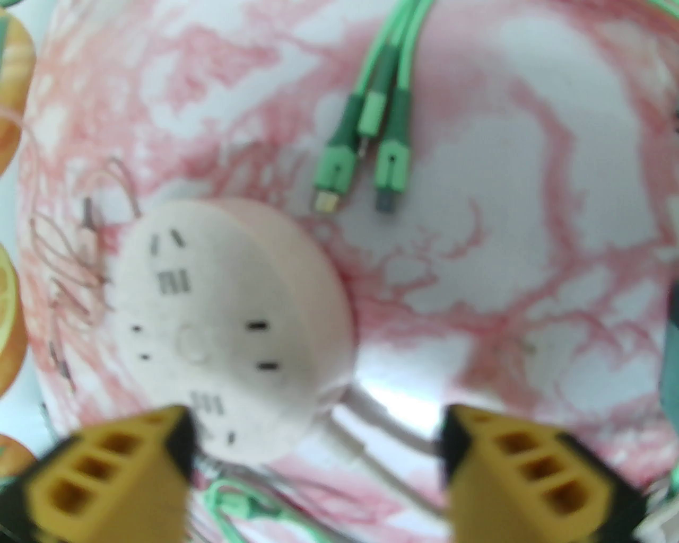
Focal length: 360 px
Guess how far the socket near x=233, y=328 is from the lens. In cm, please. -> 10.4 centimetres.
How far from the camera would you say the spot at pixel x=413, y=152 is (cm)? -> 10.1 centimetres.
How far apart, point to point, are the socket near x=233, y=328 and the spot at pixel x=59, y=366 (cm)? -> 30.8 centimetres.
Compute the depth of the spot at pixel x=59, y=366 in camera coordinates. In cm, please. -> 27.3 centimetres.
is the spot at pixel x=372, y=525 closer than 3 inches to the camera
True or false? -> False.
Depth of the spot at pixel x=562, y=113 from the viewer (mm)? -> 77 millimetres.
